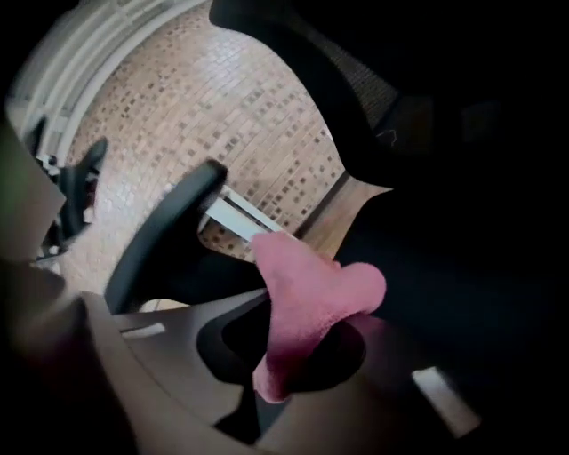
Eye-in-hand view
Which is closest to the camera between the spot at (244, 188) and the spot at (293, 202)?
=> spot at (244, 188)
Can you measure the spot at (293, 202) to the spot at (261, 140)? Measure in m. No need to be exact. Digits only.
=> 0.49
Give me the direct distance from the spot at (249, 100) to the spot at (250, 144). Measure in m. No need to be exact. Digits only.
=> 0.31
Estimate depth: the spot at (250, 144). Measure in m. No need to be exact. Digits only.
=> 0.79
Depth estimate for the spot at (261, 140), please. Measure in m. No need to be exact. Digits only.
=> 0.80
